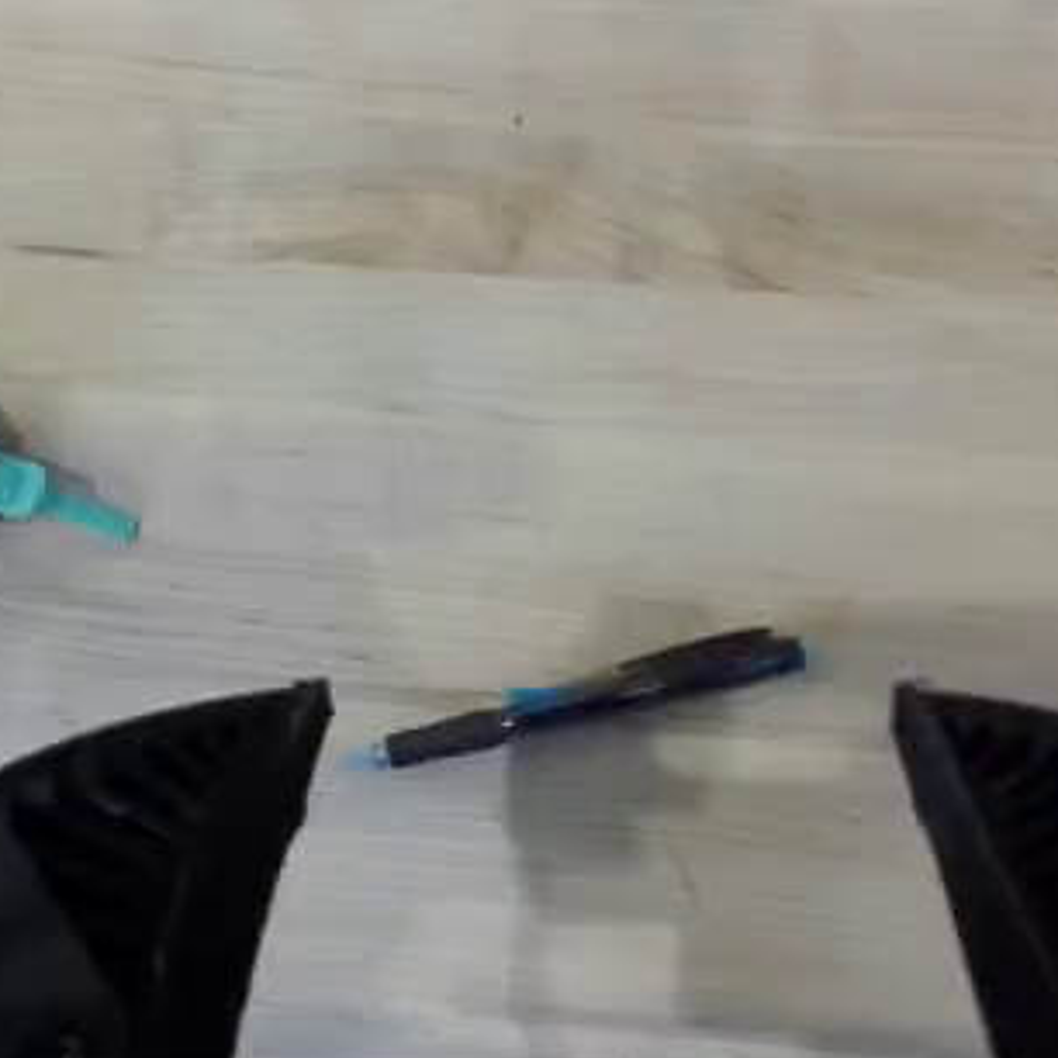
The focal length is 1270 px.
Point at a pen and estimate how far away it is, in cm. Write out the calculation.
Location: (748, 655)
Edges: (349, 755), (795, 643)
Apparent span = sqrt((795 - 349)**2 + (755 - 643)**2) = 460 px
Actual span ~ 14.1 cm
Depth = focal length * actual span / apparent span = 1270 * 14.1 / 460 = 38.9 cm
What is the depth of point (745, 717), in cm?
38.2
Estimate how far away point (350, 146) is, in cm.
40.6
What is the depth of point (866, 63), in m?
0.391
